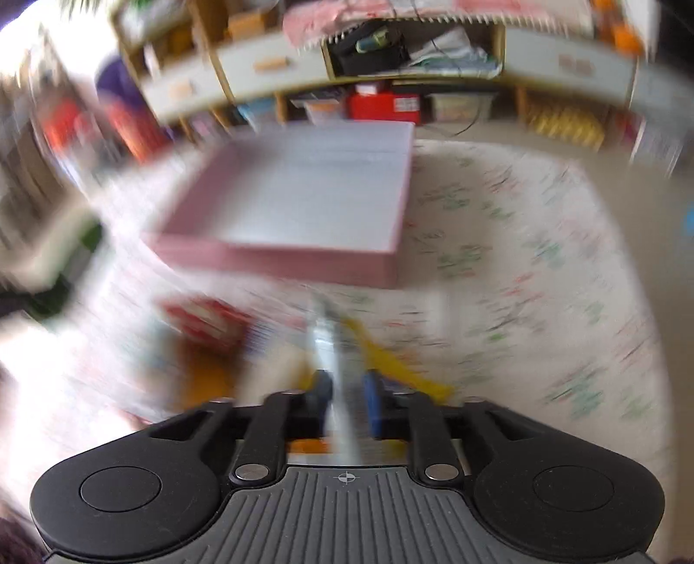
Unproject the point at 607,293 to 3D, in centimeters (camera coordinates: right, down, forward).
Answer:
(22.8, -0.5, 21.8)

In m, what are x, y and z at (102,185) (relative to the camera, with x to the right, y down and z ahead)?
(-1.357, -0.627, 1.323)

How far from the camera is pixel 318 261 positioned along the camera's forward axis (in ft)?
0.82

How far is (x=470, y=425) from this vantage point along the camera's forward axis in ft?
0.25

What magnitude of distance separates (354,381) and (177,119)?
4.798 ft

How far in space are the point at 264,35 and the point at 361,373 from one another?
1.08m

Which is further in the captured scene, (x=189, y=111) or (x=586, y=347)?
(x=189, y=111)

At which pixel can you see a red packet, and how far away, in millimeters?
[208, 321], 214 millimeters

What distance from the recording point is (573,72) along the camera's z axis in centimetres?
62.8

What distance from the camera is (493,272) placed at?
0.831ft

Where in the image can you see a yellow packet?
(390,360)

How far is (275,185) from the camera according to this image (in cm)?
36.4

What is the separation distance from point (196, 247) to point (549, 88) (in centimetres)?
108.3

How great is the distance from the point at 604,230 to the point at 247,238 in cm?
38.0

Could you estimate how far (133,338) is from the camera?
0.911 ft

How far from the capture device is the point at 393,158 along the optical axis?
0.35 m

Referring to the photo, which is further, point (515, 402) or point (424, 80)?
point (424, 80)

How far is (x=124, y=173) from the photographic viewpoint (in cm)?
127.3

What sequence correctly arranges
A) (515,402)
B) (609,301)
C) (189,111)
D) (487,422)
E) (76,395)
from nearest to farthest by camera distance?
(487,422) → (515,402) → (609,301) → (76,395) → (189,111)

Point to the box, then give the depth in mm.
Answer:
(303, 208), 333 mm
